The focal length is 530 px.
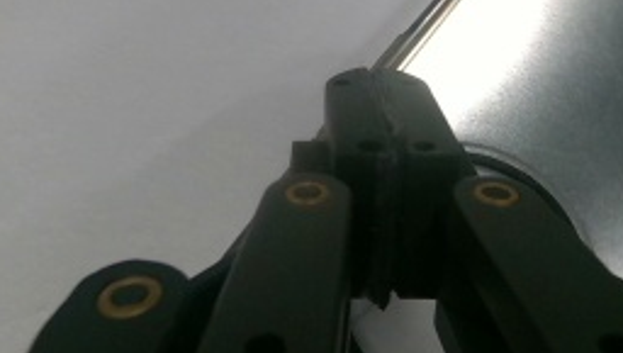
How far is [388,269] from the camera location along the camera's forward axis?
9.2 centimetres

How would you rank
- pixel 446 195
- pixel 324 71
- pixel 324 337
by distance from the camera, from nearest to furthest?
pixel 324 337, pixel 446 195, pixel 324 71

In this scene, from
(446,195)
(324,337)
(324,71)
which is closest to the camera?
(324,337)

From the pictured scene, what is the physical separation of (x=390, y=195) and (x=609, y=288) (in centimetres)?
3.7

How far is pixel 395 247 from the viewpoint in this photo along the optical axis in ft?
0.297

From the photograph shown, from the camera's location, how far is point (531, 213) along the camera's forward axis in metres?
0.075

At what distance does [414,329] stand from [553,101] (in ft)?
0.285

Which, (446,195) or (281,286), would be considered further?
(446,195)

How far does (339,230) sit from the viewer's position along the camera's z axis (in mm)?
73

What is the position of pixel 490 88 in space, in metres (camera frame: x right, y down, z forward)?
(0.059, -0.029, 0.170)

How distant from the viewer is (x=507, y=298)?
6.2cm

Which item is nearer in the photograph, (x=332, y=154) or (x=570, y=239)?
(x=570, y=239)

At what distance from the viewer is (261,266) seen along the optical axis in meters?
0.066

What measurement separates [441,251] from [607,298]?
0.103 ft

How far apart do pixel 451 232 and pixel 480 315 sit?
0.52 inches

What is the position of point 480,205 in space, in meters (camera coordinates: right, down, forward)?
(0.025, 0.004, 0.077)

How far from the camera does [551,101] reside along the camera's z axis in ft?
0.557

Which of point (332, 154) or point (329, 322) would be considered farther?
point (332, 154)

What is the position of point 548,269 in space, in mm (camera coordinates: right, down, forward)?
(29, 11, 64)

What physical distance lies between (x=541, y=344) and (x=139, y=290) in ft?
0.153

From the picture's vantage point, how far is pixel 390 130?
0.094 metres

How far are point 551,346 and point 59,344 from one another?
0.169 feet

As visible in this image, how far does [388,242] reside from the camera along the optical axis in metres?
0.090
